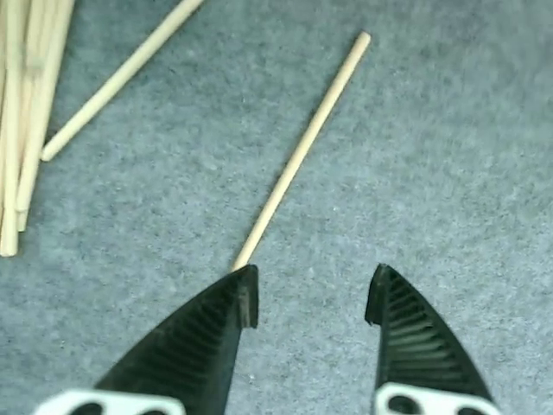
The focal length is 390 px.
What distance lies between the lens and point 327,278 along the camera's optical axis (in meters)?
0.22

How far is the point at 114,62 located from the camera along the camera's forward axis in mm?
182

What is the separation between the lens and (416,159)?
20.3 cm

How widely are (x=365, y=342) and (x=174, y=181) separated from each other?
0.14 m

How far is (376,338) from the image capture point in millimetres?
229

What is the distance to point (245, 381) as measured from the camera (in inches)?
9.04

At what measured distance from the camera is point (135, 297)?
21.1cm

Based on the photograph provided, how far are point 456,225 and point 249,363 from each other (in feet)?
0.46

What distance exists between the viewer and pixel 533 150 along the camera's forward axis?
0.21 meters

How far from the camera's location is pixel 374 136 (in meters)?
0.20

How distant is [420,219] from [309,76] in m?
0.10

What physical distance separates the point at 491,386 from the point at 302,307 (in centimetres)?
13.2

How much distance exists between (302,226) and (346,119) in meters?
0.06

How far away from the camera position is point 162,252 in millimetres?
206

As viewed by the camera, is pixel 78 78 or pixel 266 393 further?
pixel 266 393

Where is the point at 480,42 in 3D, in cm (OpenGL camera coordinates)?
(9.4, 8.0, -19.1)

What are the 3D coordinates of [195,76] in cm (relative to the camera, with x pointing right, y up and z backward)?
(-4.4, 6.2, -18.6)

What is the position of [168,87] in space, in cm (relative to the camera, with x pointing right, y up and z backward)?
(-5.7, 5.7, -18.6)

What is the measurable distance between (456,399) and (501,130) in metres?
0.17
